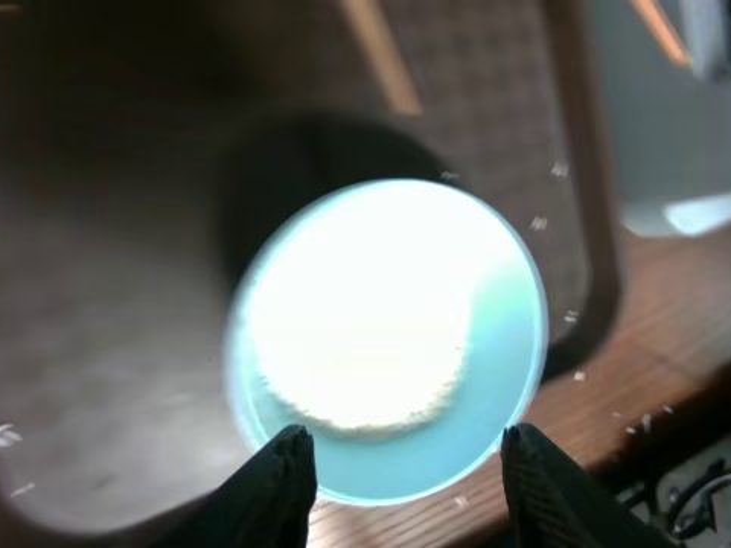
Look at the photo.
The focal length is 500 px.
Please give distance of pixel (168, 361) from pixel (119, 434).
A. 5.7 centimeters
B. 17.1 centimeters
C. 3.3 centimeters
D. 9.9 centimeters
C
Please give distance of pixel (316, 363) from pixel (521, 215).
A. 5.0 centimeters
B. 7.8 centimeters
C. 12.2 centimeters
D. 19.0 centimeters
C
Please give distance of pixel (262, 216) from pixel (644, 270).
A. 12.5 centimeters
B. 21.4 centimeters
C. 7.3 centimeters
B
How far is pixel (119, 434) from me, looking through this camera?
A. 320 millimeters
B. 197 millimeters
B
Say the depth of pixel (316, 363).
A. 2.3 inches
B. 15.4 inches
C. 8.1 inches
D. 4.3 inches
C
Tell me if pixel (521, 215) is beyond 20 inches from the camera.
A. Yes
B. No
B
